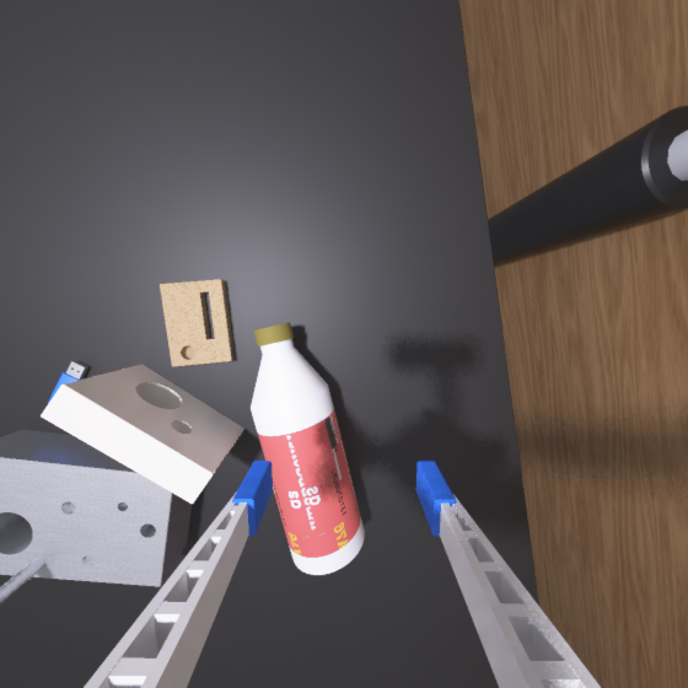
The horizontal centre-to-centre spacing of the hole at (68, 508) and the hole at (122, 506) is 0.040 m.
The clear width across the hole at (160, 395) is 0.036 m.
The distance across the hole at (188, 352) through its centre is 0.013 m.
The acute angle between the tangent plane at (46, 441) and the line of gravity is 0 degrees.
